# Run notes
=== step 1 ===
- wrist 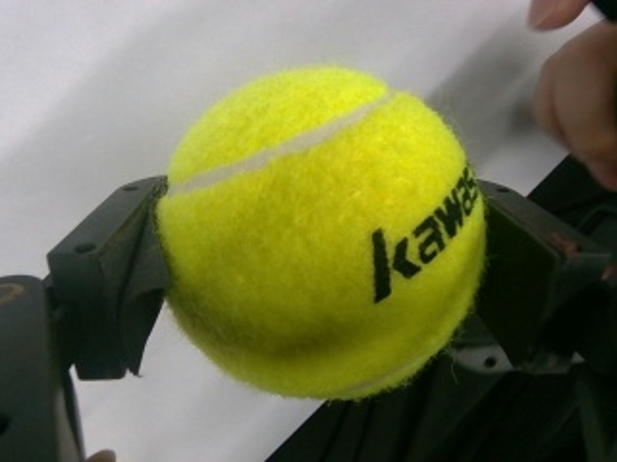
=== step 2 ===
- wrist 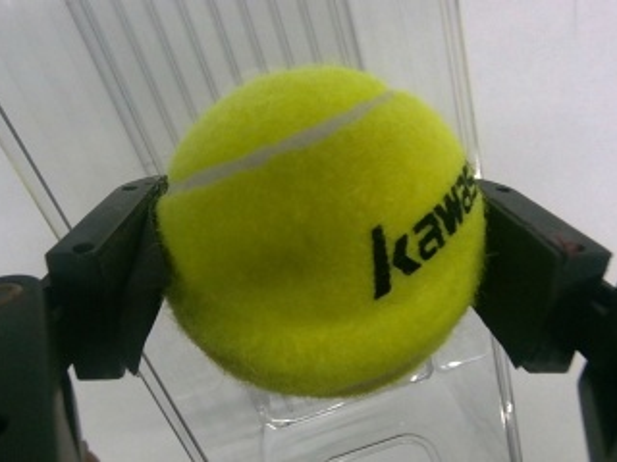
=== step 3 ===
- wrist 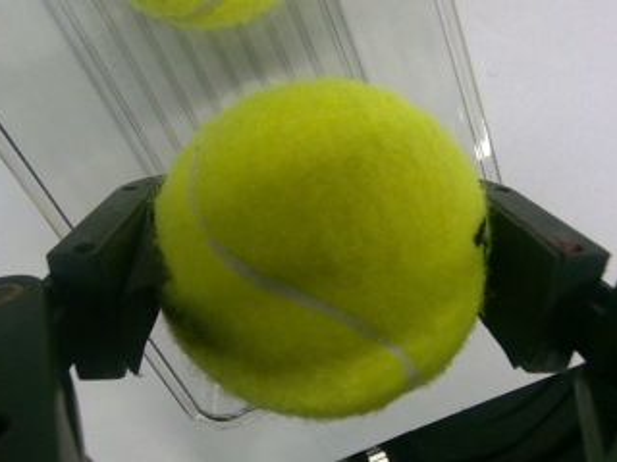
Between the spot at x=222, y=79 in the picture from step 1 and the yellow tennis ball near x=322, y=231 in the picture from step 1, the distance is 0.126 m.
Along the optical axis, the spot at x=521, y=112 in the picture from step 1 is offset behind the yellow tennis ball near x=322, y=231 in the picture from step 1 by 0.176 m.
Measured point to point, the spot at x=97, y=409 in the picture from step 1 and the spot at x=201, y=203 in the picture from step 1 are 0.123 m apart.
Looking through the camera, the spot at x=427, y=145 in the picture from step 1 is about 0.082 m away.
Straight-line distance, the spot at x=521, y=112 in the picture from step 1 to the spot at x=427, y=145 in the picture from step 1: 0.204 m.
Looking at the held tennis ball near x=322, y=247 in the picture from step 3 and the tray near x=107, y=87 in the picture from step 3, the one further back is the tray.
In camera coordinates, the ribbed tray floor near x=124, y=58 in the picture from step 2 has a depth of 0.147 m.
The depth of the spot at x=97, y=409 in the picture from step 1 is 0.157 m.
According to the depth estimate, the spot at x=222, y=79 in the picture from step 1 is 0.175 m from the camera.
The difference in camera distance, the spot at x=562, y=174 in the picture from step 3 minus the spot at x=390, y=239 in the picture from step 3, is 0.110 m.
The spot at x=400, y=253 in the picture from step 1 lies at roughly 0.075 m from the camera.
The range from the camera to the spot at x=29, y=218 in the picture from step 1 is 0.146 m.
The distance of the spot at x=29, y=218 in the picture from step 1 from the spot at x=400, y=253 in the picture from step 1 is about 0.137 m.
